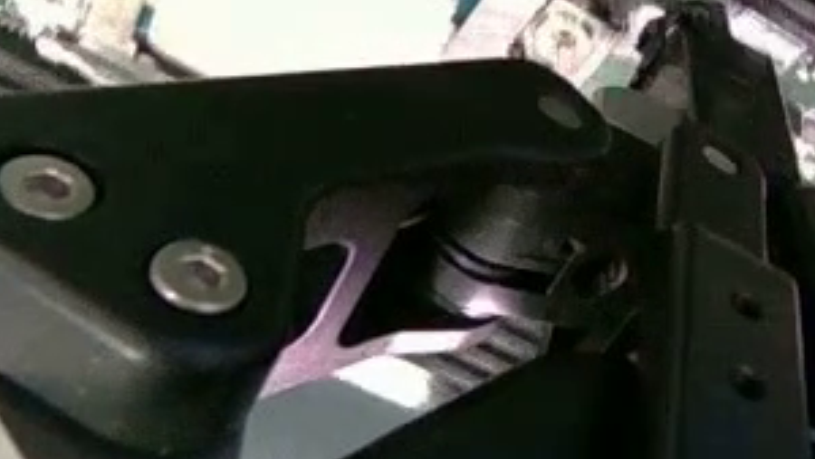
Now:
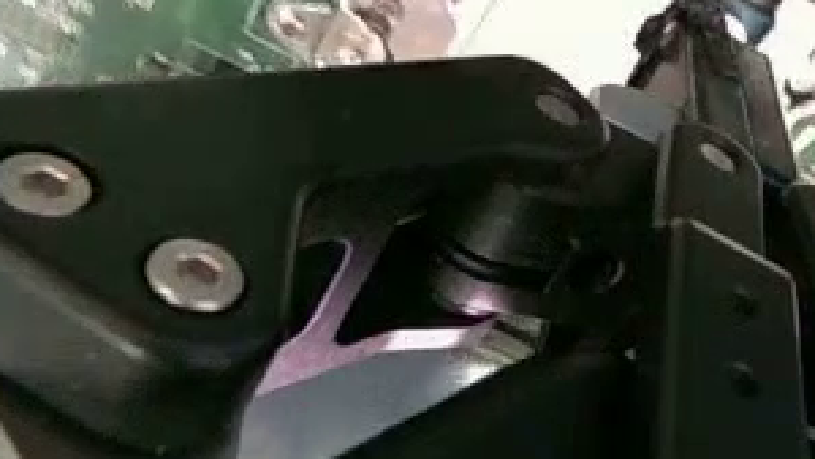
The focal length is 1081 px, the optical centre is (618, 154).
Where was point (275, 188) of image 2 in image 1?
on the gripper
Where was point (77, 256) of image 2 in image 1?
on the gripper
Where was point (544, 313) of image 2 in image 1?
on the gripper
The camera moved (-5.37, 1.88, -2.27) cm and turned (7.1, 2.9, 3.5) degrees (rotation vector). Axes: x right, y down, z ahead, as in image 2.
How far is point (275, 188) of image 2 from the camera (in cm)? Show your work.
Same point in image 1: it moves with the camera, so can't triangulate
Depth: about 8.6 cm
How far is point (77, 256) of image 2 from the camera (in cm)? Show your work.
Same point in image 1: it moves with the camera, so can't triangulate
Depth: about 7.2 cm
